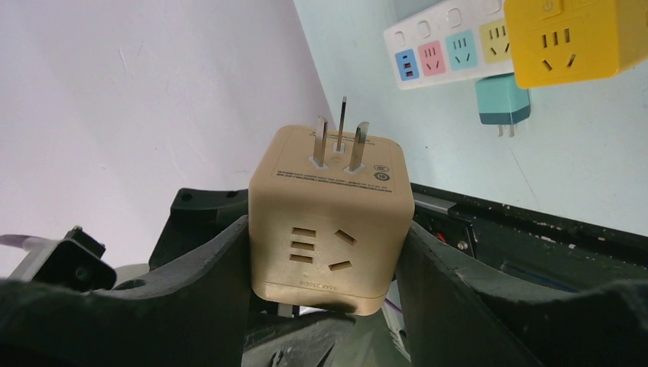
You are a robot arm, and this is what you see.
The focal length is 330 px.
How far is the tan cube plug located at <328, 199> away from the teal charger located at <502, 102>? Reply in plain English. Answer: Measured in 3D, the distance from the tan cube plug located at <328, 199> to the teal charger located at <502, 102> is 276 mm.
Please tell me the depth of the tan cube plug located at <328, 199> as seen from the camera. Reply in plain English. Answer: In camera coordinates, the tan cube plug located at <328, 199> has a depth of 105 mm.
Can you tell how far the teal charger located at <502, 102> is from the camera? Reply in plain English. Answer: In camera coordinates, the teal charger located at <502, 102> has a depth of 309 mm.
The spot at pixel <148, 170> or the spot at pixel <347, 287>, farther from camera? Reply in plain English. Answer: Between the spot at pixel <148, 170> and the spot at pixel <347, 287>, the object deeper in the scene is the spot at pixel <148, 170>.
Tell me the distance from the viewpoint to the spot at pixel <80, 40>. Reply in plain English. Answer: The z-distance from the camera to the spot at pixel <80, 40> is 570 mm.
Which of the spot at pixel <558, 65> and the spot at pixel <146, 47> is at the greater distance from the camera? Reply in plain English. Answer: Measured from the camera, the farther of the spot at pixel <558, 65> and the spot at pixel <146, 47> is the spot at pixel <146, 47>.
